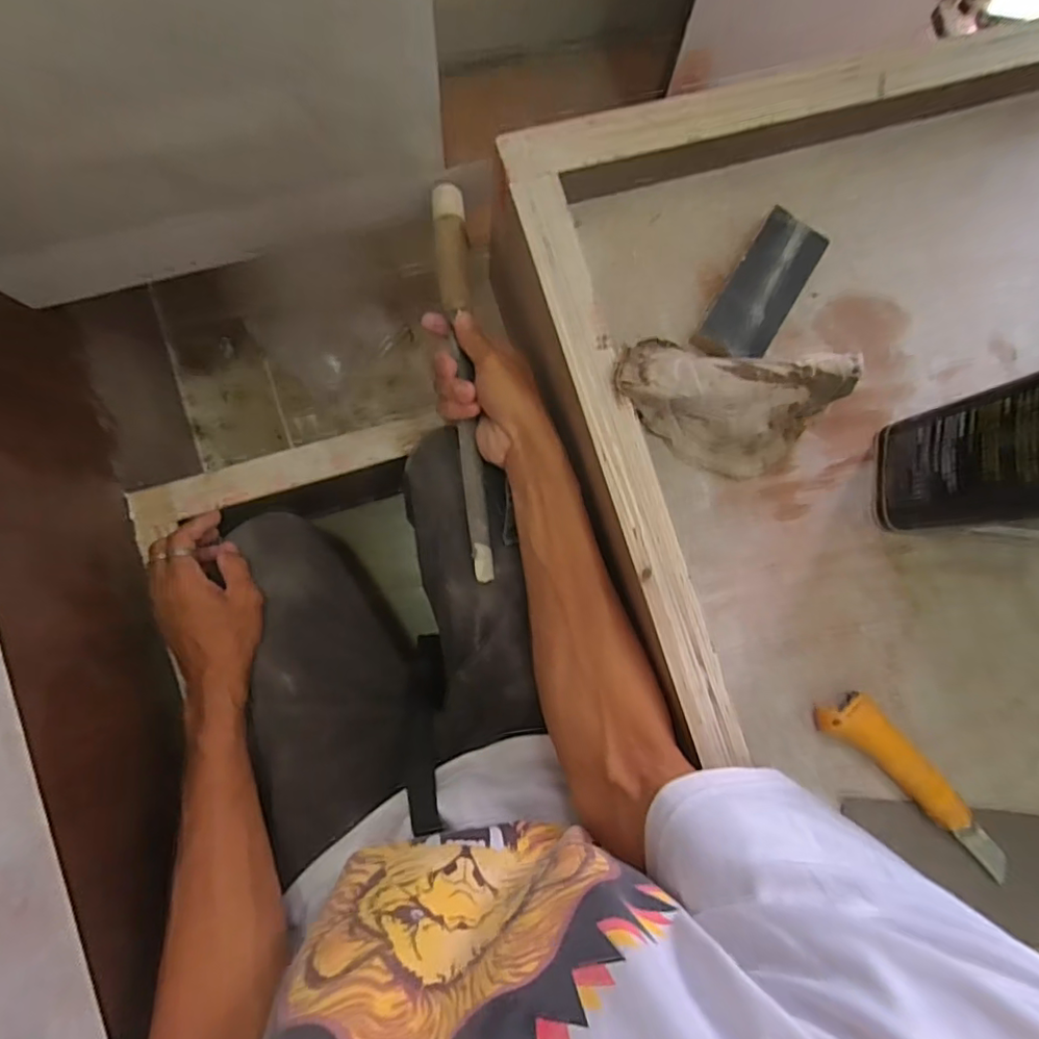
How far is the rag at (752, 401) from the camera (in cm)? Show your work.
Opposite edges: (614, 367), (856, 386)
True size across the line of sight ≈ 17.5 cm
Size in the image = √((856 - 614)² + (386 - 367)²) = 243 px
Focal length ≈ 600 px
Depth = focal length · true size / size in the image = 600 · 17.5 / 243 = 43.2 cm
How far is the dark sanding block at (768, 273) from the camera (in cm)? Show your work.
Opposite edges: (802, 221), (721, 356)
True size across the line of sight ≈ 12.1 cm
Size in the image = √((802 - 721)² + (356 - 221)²) = 157 px
Depth = focal length · true size / size in the image = 600 · 12.1 / 157 = 46.2 cm
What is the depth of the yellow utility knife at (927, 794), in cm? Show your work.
Opposite edges: (816, 706), (1007, 870)
True size across the line of sight ≈ 18.5 cm
Size in the image = √((1007 - 816)² + (870 - 706)²) = 252 px
Depth = focal length · true size / size in the image = 600 · 18.5 / 252 = 44.0 cm
